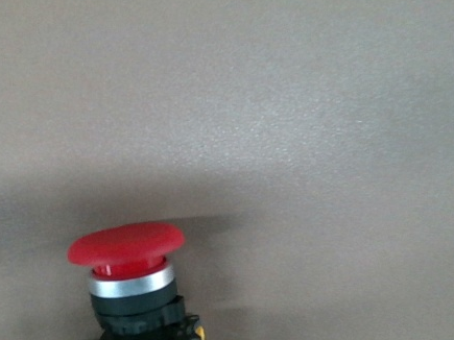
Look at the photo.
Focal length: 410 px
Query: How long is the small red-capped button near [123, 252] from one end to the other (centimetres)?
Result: 3.7
